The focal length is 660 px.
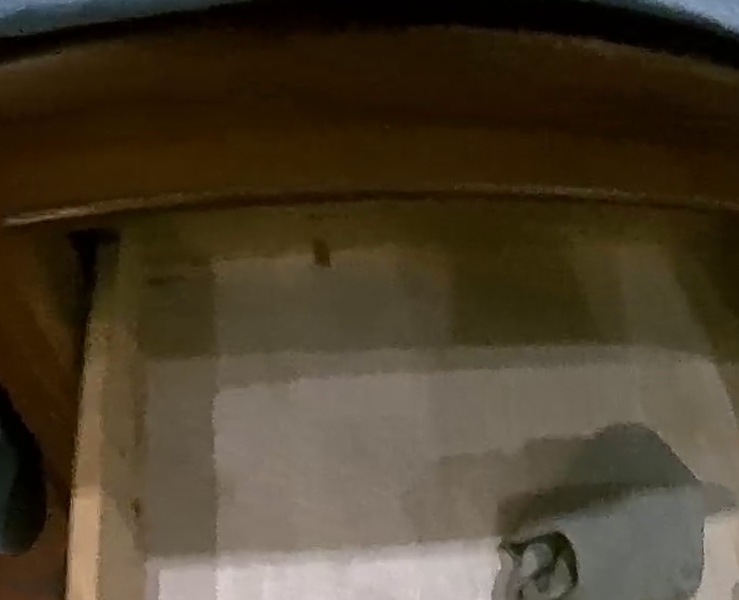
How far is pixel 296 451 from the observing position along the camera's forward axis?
291 millimetres

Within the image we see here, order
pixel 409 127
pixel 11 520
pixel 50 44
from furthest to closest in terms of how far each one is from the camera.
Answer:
pixel 11 520 > pixel 409 127 > pixel 50 44

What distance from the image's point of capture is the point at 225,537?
10.29 inches

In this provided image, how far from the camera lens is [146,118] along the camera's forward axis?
161mm

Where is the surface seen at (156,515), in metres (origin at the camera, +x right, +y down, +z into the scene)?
(-0.092, 0.092, 0.264)

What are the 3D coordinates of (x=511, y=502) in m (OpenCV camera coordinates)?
(0.066, 0.088, 0.283)

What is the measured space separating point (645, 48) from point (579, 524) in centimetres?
19.1

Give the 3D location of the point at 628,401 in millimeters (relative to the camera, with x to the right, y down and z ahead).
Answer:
(138, 47, 328)

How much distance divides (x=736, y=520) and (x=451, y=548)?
0.519 ft

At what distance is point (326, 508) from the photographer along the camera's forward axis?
0.274 m

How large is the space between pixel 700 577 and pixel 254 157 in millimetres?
244

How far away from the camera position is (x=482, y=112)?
0.553ft

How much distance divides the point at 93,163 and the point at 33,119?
2.2cm

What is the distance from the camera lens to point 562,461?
29.9 cm

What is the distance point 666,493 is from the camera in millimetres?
272

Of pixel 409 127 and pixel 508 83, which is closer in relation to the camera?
pixel 508 83

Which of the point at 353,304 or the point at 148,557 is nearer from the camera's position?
the point at 148,557

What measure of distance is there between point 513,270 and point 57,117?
27.4 centimetres

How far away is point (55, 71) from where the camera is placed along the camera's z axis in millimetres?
113

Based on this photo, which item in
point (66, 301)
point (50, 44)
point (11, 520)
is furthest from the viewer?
point (11, 520)

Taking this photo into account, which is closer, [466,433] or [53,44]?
[53,44]

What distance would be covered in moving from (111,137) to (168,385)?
170 mm

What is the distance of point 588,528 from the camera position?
25.0 centimetres
